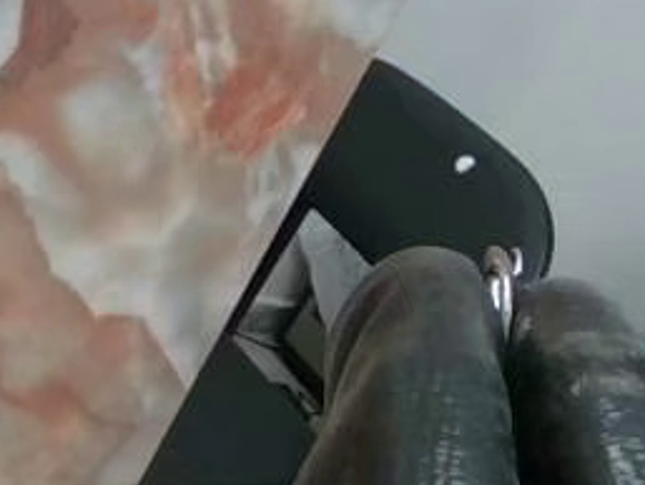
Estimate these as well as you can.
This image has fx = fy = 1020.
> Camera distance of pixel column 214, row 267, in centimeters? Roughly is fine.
38 cm.
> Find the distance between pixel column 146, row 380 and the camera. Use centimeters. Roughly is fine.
39 cm.
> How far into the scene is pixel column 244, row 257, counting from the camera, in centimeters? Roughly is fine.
39 cm.
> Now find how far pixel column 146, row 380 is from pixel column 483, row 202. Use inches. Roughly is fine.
22 in.
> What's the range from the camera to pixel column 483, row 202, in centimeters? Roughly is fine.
89 cm.
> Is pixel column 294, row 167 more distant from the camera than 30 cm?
Yep.
